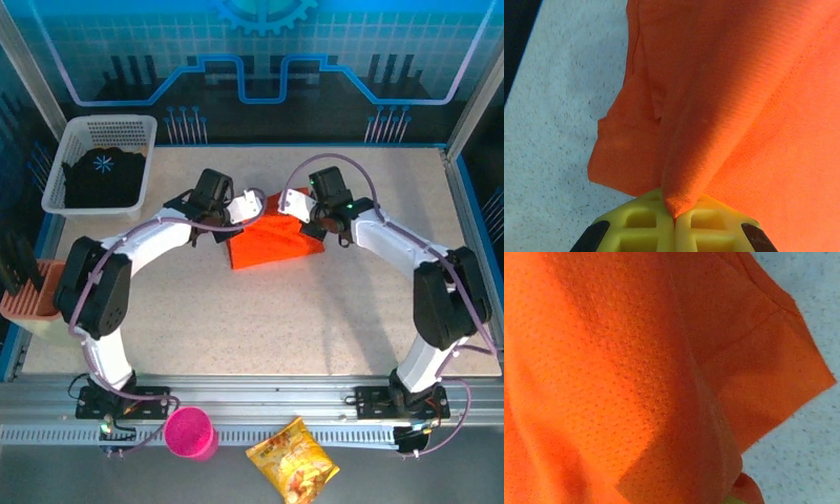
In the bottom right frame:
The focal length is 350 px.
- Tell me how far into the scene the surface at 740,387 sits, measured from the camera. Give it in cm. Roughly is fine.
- That's 24 centimeters.
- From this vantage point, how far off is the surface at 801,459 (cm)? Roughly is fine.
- Close to 26 centimeters.
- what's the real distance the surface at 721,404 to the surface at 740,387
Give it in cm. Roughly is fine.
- My estimate is 2 centimeters.
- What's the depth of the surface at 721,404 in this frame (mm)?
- Somewhere near 230 millimeters.
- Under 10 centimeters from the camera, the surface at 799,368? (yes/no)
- No
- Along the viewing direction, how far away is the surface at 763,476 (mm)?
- Depth: 241 millimeters.
